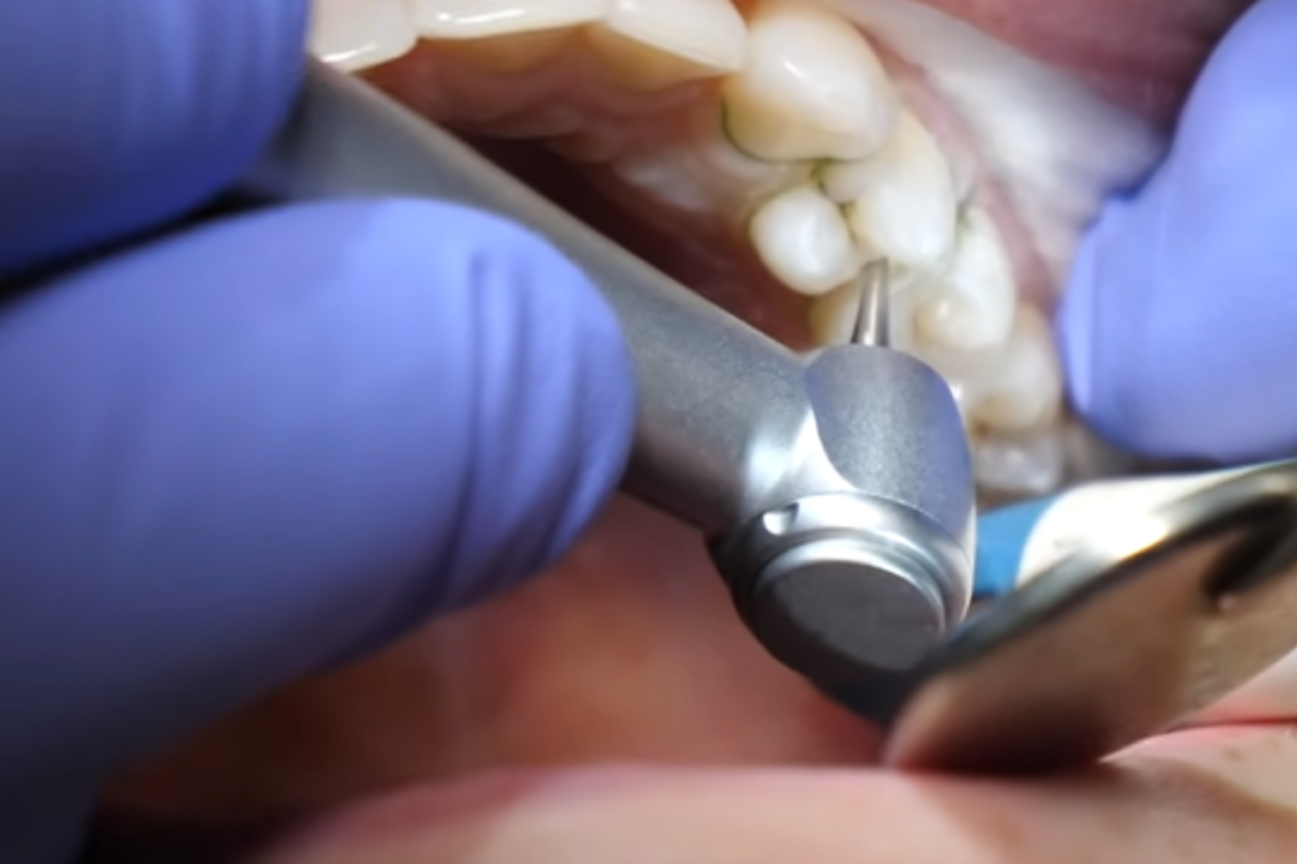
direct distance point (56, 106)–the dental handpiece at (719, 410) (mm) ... 31
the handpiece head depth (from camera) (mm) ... 125
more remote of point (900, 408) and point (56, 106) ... point (900, 408)
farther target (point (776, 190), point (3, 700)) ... point (776, 190)
